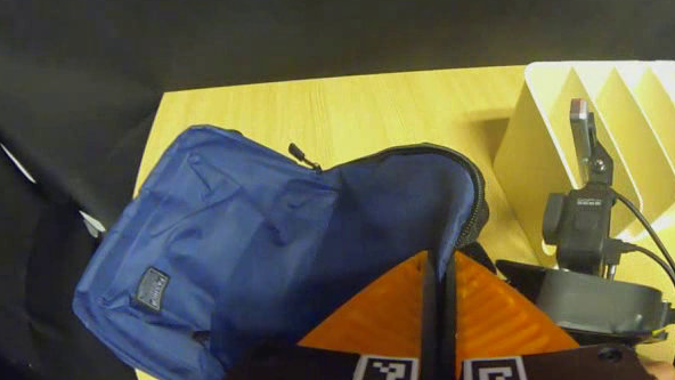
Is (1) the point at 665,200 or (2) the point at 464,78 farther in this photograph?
(2) the point at 464,78

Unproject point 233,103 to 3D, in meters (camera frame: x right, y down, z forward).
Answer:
(-0.195, -0.166, 0.632)

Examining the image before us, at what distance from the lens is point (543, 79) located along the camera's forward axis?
1.325 feet

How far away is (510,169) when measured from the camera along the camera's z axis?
469 mm

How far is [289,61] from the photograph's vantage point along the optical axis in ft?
1.976

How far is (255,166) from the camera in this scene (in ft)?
1.373

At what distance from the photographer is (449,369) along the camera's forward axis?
80 millimetres

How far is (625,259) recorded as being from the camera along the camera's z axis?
1.364 feet

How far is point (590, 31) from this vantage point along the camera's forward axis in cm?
54.5

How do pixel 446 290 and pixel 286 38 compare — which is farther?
pixel 286 38

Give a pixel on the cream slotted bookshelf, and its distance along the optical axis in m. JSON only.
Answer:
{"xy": [627, 135], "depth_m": 0.389}

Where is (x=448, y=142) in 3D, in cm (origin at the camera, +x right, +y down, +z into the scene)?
(17.8, -8.6, 56.3)

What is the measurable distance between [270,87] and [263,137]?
0.432 feet

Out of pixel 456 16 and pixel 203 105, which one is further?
pixel 203 105

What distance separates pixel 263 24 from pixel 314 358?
559 mm

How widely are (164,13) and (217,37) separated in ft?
0.343

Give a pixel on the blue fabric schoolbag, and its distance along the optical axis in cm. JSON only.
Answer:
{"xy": [240, 240], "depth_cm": 38.0}

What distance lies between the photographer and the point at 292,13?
1.634 ft

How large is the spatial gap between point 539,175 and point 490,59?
0.367 meters
